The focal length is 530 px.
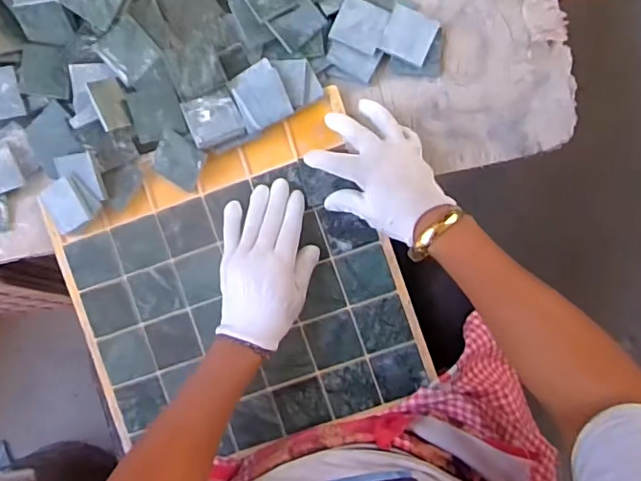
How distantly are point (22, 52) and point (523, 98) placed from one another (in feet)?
1.696

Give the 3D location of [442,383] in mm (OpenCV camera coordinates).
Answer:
(121, 142, 535)

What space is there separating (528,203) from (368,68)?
2.531 feet

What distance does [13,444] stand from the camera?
104.4 cm

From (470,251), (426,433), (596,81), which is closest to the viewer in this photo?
(470,251)

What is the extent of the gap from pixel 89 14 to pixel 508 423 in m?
0.579

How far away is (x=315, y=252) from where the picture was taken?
52.7 cm

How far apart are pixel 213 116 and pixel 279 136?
6.9 centimetres

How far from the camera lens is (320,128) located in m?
0.537

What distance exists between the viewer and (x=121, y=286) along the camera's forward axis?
554 mm

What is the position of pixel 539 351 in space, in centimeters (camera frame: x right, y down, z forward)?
(17.8, 9.0, 44.3)

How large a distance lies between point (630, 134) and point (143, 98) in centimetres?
99.6

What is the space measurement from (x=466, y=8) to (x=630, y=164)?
74.0 cm

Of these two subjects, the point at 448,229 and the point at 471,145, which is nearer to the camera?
the point at 448,229

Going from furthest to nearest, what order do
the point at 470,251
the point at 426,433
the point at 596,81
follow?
1. the point at 596,81
2. the point at 426,433
3. the point at 470,251

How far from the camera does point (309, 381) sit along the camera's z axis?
1.780 ft

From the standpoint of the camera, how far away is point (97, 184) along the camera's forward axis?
0.536 metres

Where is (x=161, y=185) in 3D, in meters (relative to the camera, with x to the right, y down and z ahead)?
(-0.166, -0.058, 0.554)

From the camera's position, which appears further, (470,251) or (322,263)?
(322,263)

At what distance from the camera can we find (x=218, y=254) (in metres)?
0.546

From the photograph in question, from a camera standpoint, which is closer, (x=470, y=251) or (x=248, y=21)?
(x=470, y=251)

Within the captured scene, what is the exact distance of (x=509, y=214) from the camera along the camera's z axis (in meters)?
1.177

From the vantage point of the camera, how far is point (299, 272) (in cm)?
51.2
